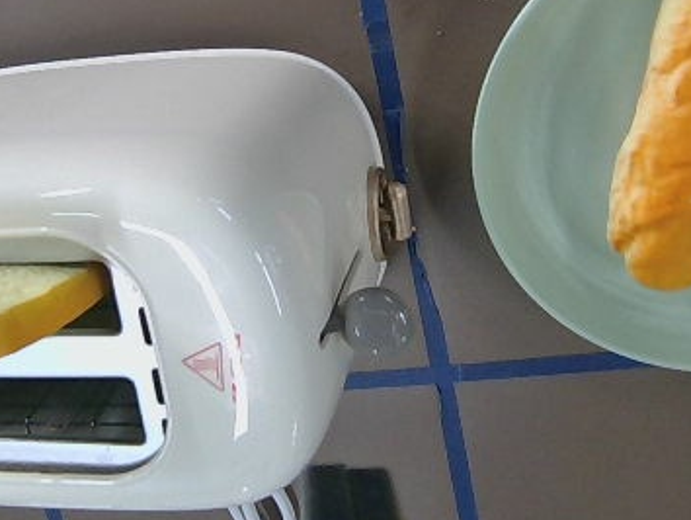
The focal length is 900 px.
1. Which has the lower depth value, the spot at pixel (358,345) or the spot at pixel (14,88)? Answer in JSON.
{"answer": "spot at pixel (358,345)"}
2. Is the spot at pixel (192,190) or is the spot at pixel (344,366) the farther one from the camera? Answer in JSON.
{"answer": "spot at pixel (344,366)"}
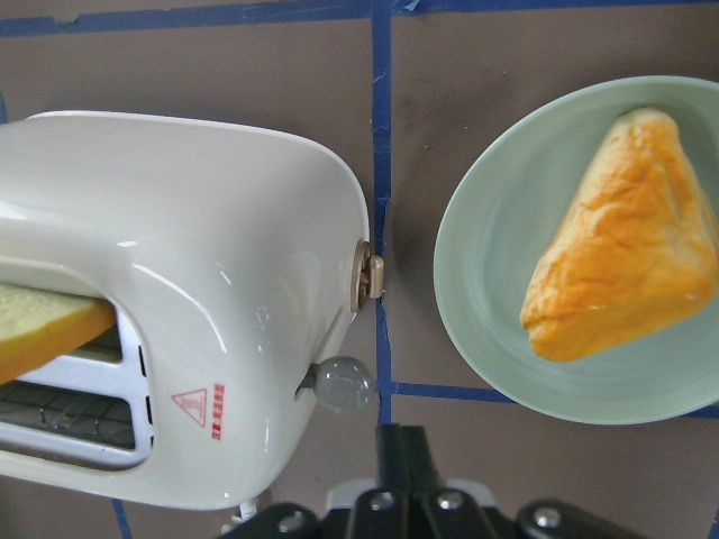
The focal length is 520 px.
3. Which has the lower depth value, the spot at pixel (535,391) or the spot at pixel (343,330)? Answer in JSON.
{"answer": "spot at pixel (343,330)"}
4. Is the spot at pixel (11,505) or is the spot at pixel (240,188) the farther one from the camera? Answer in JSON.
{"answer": "spot at pixel (11,505)"}
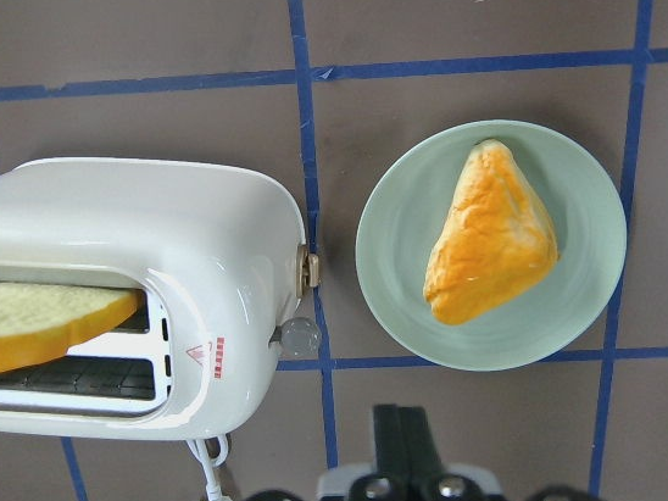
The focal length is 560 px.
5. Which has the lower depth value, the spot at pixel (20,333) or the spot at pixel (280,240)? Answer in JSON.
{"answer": "spot at pixel (20,333)"}
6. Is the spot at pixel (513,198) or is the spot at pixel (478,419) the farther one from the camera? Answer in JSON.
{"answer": "spot at pixel (478,419)"}
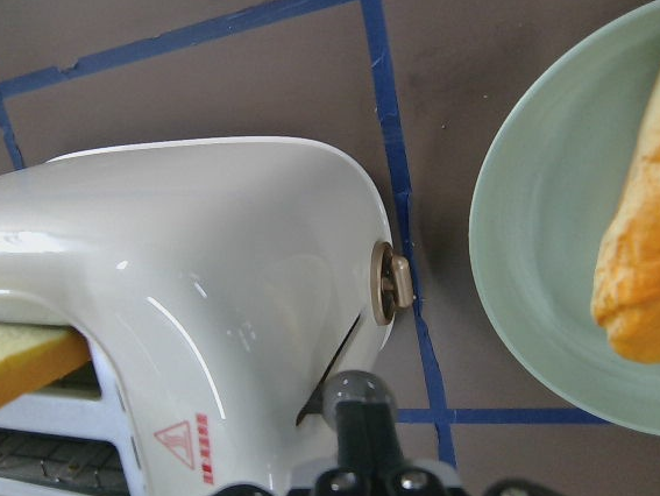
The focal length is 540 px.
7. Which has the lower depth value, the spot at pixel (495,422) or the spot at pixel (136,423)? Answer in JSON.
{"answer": "spot at pixel (136,423)"}
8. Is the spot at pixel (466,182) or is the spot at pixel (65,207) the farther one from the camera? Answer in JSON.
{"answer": "spot at pixel (466,182)"}
